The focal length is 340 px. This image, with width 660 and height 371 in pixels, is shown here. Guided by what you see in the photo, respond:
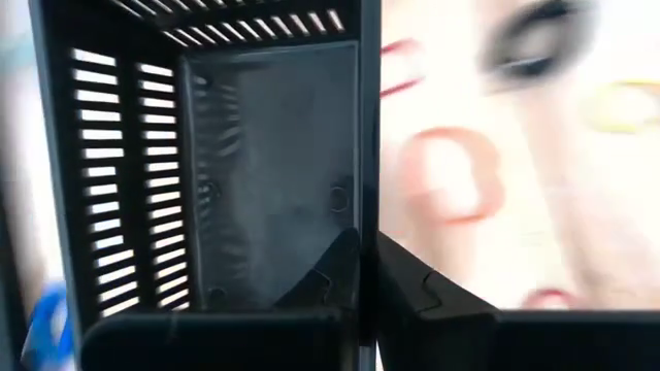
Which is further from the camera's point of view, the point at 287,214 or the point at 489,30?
the point at 489,30

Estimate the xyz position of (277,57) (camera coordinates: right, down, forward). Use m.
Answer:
(-0.024, -0.058, 0.148)

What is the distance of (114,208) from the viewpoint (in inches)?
5.19

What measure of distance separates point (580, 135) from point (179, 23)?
22.1cm

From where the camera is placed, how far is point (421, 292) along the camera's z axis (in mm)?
65

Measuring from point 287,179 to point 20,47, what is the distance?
11.53 inches

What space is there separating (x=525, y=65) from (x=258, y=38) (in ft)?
0.532

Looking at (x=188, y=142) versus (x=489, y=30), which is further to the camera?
(x=489, y=30)

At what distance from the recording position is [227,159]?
0.515 feet

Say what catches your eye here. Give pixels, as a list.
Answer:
- basket [361,222]

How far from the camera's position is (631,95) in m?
0.193

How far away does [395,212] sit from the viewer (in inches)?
8.42

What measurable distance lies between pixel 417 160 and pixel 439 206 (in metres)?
0.032

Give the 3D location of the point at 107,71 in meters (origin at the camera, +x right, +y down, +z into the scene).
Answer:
(-0.087, -0.045, 0.128)

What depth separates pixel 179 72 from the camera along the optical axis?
0.157 metres

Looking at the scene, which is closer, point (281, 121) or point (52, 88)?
point (52, 88)

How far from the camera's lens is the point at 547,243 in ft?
0.646

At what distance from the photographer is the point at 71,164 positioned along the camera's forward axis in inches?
4.62
